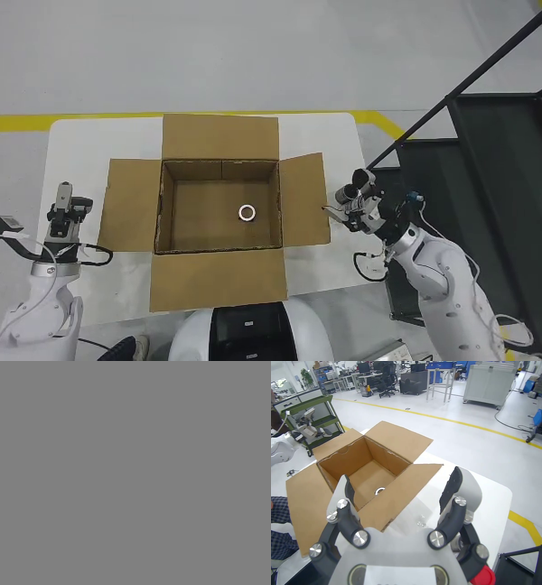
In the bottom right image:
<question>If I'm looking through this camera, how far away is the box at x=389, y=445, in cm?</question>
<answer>The camera is 39.8cm from the box at x=389, y=445.</answer>
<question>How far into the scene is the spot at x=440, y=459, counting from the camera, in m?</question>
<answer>The camera is 0.551m from the spot at x=440, y=459.</answer>
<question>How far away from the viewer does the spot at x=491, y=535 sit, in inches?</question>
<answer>I'd estimate 12.0in.</answer>
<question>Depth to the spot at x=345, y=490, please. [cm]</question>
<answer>I'd say 9.4cm.</answer>
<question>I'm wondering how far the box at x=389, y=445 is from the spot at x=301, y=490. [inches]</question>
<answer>Close to 12.8in.</answer>
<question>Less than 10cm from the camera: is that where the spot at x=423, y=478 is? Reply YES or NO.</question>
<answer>NO</answer>
